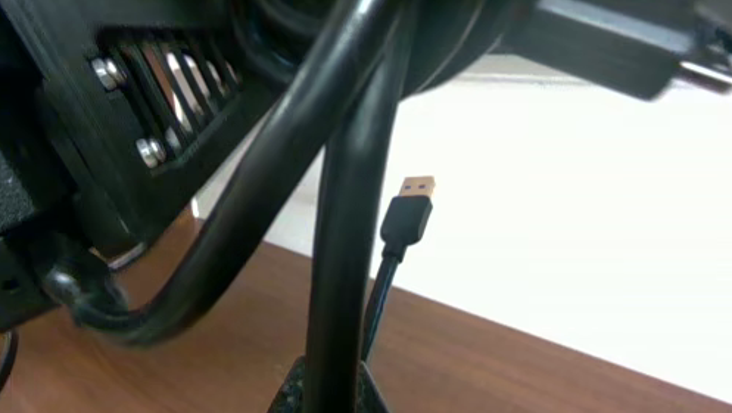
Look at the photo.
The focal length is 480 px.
From where this photo was taken, how far away is the point at (663, 339)? Use centimetres. Use a full sentence.
Answer:
The scene depth at the point at (663, 339) is 61.7 cm.
What's the camera's distance to the point at (249, 30)? Use centimetres. Use a full sentence.
Answer:
From the lens, the point at (249, 30) is about 12.7 cm away.
Which of the point at (573, 93) and the point at (408, 171) is at the greater distance from the camera? Use a full sentence.
Answer:
For the point at (573, 93) versus the point at (408, 171), the deeper object is the point at (408, 171).
I'd like the distance from the camera to the point at (43, 368). Use centimetres. Use a full sentence.
Answer:
The distance from the camera to the point at (43, 368) is 66.6 cm.
